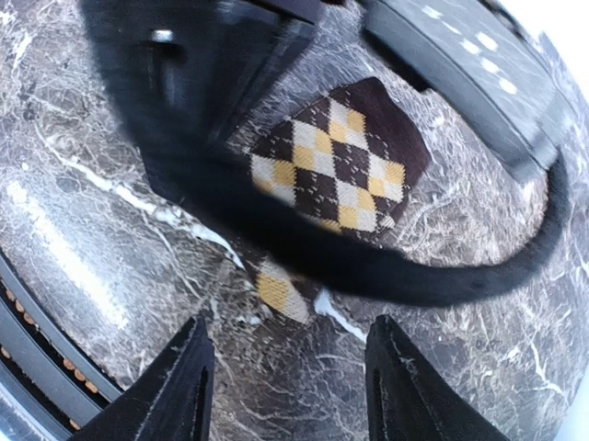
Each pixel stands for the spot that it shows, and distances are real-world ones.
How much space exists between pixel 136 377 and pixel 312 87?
0.199 meters

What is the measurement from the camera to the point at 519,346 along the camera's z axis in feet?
0.724

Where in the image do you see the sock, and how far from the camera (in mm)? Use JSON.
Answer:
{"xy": [340, 165], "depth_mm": 173}

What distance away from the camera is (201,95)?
7.9 cm

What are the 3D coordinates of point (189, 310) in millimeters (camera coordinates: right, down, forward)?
(-49, 46, 153)

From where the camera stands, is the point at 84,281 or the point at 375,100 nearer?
the point at 84,281

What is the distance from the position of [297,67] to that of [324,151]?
0.065m

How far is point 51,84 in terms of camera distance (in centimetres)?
14.3

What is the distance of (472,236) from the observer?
0.213 metres

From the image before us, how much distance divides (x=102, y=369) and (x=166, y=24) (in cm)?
16.0

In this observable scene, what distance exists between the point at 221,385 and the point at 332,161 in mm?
137

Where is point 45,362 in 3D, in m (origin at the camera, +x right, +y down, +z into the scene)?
(-0.130, 0.076, 0.125)

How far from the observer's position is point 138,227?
0.495 feet

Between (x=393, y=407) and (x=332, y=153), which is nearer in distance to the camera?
(x=393, y=407)

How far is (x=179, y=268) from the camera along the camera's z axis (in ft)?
0.506

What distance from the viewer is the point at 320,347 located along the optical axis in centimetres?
16.9

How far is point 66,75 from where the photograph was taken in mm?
146

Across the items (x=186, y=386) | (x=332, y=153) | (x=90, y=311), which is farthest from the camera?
(x=332, y=153)
